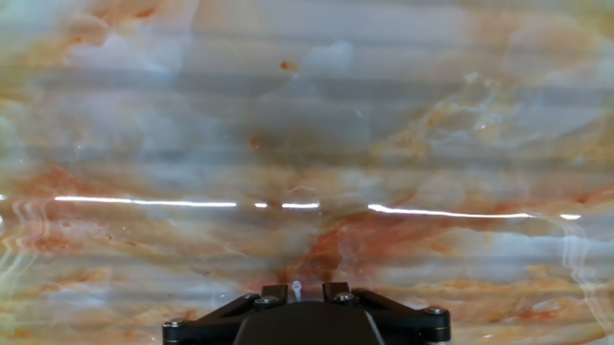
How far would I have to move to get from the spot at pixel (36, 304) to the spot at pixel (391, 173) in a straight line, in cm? roughly 24.4 cm
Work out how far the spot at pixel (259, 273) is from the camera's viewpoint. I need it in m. About 0.271 m from the camera.
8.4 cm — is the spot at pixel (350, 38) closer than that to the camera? No.
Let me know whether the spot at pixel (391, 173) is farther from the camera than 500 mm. No.
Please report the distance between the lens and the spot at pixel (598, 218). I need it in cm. Maybe 24.9 cm.
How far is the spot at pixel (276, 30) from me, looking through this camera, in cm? Close to 16.2 cm.
